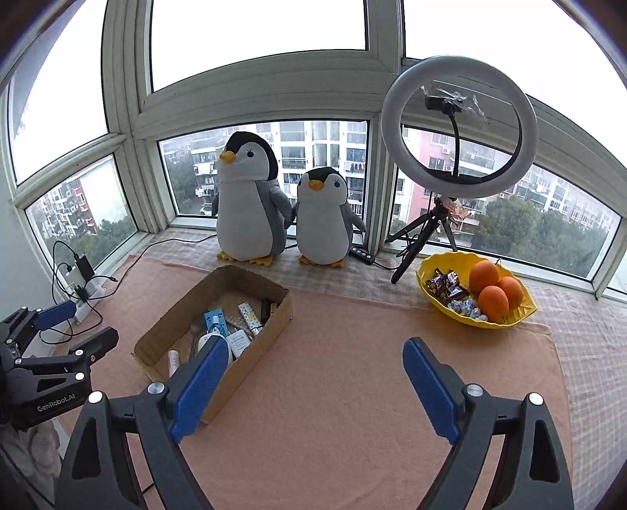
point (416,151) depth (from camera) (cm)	45.0
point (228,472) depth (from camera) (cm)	23.0
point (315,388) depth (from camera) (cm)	33.8
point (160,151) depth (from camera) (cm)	59.7
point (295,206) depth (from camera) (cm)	52.2
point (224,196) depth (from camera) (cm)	49.8
